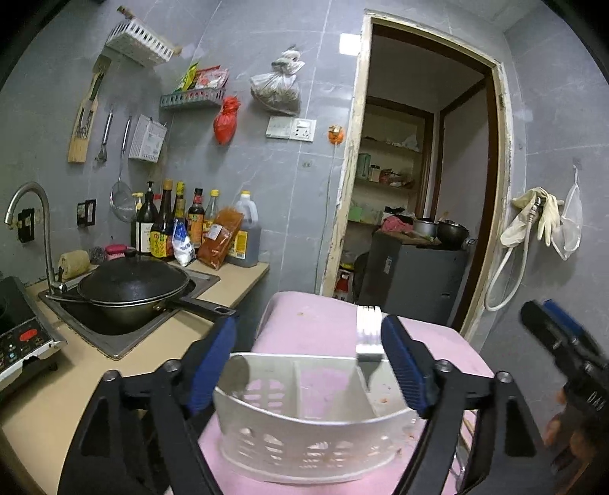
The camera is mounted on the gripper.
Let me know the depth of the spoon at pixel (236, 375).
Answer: 0.166 m
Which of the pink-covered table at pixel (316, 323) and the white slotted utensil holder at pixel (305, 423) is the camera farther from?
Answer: the pink-covered table
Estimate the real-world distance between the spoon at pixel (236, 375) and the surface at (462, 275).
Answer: 1.436 m
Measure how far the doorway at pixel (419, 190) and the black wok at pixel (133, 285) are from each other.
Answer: 2.149 m
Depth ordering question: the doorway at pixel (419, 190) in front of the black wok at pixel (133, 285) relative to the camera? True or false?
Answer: false
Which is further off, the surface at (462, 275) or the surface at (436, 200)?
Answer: the surface at (436, 200)
